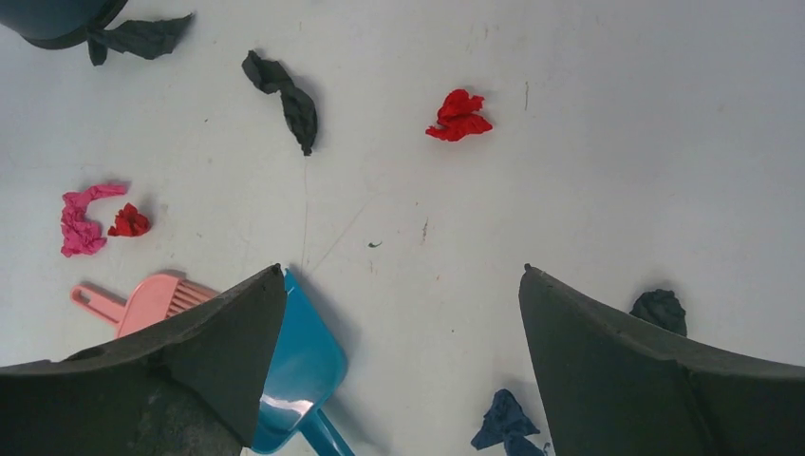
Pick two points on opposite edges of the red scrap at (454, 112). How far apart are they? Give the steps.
Physical span ~ 3.8 cm
Endpoints: (449, 94), (462, 138)
Span in pixels = sqrt((462 - 449)**2 + (138 - 94)**2) = 46 px
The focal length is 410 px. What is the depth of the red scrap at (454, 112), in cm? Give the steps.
Depth = focal length * physical span / span in pixels = 410 * 3.8 / 46 = 33.9 cm
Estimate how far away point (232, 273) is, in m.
0.392
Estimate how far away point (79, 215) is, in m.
0.453
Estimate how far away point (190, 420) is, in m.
0.083
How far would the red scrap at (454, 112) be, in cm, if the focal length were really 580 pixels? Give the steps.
Depth = focal length * physical span / span in pixels = 580 * 3.8 / 46 = 47.9 cm
